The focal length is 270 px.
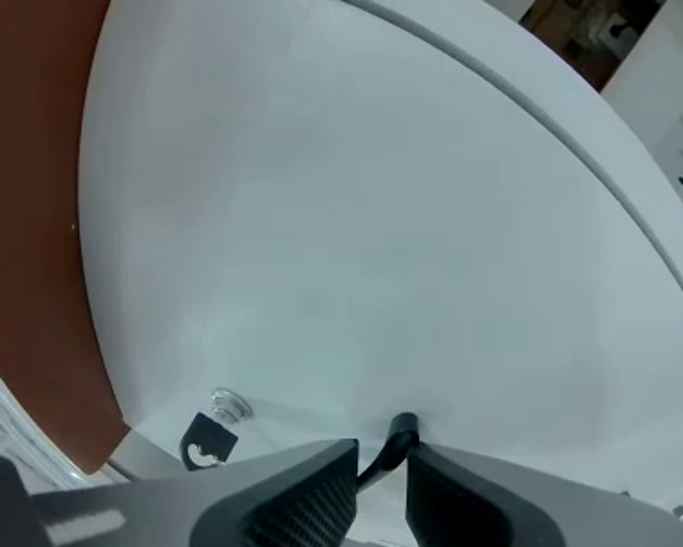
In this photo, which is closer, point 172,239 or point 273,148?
point 273,148

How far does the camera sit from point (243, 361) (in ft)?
0.34

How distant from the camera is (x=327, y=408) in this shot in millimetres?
103

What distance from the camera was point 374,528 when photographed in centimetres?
15.4

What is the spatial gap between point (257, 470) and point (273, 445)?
2.51 inches

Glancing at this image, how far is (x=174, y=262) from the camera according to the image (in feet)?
0.31

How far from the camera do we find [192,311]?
10.1cm

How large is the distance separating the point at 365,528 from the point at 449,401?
0.544 feet

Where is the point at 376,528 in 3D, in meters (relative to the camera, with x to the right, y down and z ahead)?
(0.020, 0.191, 0.154)

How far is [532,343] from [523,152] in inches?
2.21

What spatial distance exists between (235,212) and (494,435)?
4.89 inches

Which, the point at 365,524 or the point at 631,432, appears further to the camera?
the point at 365,524

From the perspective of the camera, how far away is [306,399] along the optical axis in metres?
0.10

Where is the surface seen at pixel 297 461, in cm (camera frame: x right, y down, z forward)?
(-1.6, 6.1, 7.8)

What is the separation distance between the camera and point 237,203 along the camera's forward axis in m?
0.08

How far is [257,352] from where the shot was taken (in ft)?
0.33

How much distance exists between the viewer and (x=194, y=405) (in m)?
0.13

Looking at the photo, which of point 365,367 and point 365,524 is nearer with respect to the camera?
point 365,367

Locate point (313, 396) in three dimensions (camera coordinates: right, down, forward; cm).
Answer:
(-1.2, 4.8, 10.2)

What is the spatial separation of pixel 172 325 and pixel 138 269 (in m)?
0.03

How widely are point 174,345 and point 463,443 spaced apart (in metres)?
0.13
